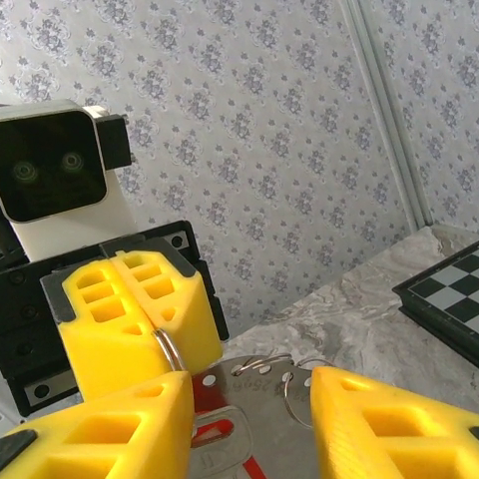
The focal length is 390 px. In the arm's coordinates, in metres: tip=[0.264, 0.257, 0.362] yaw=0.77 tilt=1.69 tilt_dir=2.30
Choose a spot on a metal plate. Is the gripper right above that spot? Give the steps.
Metal plate: at (284, 453)
Going straight down, the gripper lands: below the picture
Offset right in the picture ≈ -0.002 m
Offset up in the picture ≈ 0.009 m
Picture right, in the arm's axes = (cos(yaw), sin(yaw)) = (cos(0.77), sin(0.77)) = (0.718, 0.696)
Picture up, in the arm's axes = (-sin(yaw), cos(yaw)) = (-0.696, 0.718)
Move = offset right * picture right + offset up * picture up = -0.002 * (0.718, 0.696) + 0.009 * (-0.696, 0.718) = (-0.008, 0.005) m
New position = tip + move = (0.264, 0.257) + (-0.008, 0.005) = (0.256, 0.262) m
Length of the move = sqrt((-0.008)^2 + 0.005^2) = 0.009 m
Lined up (within 0.02 m)? 0.009 < 0.02, so yes
